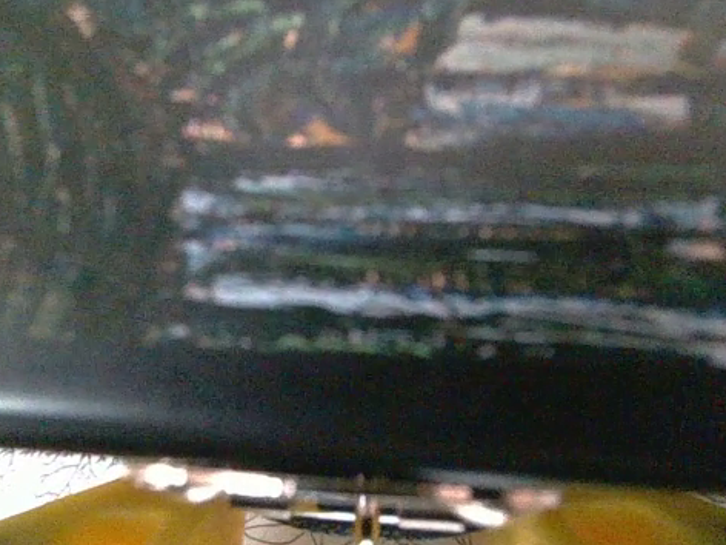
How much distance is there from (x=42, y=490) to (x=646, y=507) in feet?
0.33

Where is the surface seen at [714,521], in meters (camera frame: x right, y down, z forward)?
(0.038, 0.027, 0.067)

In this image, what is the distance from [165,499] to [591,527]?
0.170 ft

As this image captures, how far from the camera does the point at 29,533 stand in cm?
6.6

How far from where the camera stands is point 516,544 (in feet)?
0.23

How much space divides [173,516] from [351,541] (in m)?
0.04

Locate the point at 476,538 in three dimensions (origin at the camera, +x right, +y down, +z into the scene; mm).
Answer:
(17, 40, 93)

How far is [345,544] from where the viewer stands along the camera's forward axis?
103mm

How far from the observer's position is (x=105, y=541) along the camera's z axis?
0.07 m

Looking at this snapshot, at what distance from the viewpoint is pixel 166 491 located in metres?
0.07

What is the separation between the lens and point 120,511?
2.80 inches

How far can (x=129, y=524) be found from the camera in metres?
0.07

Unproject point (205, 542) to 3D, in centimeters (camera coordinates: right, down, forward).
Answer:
(-1.8, 3.1, 7.0)

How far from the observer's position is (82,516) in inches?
2.76

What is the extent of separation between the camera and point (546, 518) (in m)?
0.07
